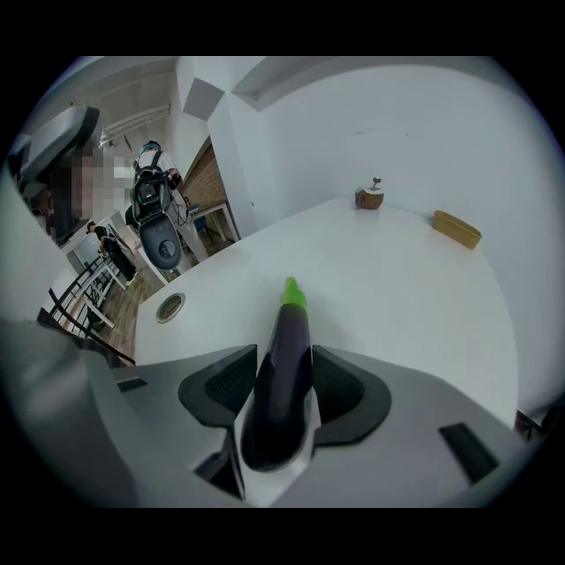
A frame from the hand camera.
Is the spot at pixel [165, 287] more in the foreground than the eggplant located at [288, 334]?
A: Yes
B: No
B
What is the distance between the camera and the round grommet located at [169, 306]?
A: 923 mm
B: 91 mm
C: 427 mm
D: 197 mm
D
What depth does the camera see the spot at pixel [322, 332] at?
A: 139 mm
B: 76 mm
A
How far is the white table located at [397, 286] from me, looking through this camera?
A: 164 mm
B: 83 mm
A
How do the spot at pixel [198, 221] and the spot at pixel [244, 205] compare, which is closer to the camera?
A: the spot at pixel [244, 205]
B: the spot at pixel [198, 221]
A
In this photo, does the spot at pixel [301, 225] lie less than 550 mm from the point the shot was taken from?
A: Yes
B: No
A
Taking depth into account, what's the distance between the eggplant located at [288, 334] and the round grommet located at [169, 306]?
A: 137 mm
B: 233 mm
B
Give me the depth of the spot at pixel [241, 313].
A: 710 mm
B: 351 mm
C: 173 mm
C
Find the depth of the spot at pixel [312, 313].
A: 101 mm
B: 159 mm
B
